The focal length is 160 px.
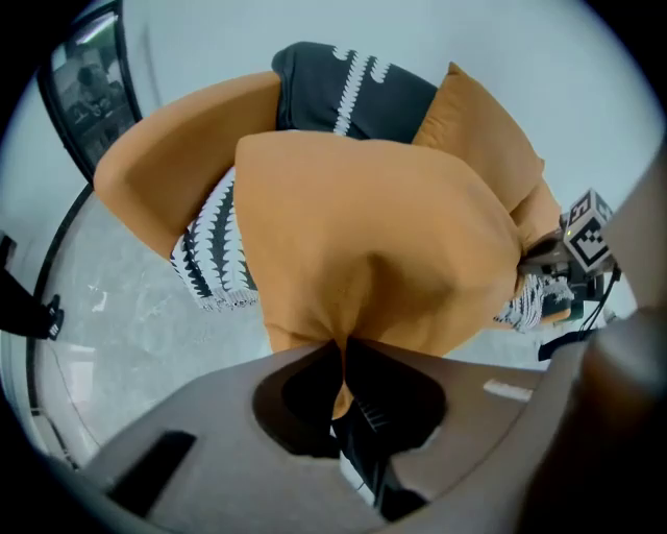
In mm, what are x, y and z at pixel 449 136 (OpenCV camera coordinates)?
(321, -367, 313)

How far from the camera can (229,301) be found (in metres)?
0.28

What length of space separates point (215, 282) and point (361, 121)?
625 millimetres

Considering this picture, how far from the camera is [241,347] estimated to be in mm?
302

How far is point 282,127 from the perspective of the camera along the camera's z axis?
1.423ft

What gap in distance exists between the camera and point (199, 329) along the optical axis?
1.022 feet

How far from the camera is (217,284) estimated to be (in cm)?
24.8

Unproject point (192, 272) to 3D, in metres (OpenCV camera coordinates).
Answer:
(-0.267, 0.014, 0.233)

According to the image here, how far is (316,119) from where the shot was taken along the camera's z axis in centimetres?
42.1

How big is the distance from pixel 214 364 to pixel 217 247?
29.0cm

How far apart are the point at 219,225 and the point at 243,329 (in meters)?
0.23

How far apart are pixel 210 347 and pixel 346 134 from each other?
2.524ft

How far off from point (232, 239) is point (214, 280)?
0.274 ft

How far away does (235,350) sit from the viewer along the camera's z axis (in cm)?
29.9

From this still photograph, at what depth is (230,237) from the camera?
0.788 ft

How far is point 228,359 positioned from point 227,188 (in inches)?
14.92

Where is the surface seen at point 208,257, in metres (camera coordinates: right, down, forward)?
(-0.222, -0.014, 0.232)

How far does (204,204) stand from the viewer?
0.819ft
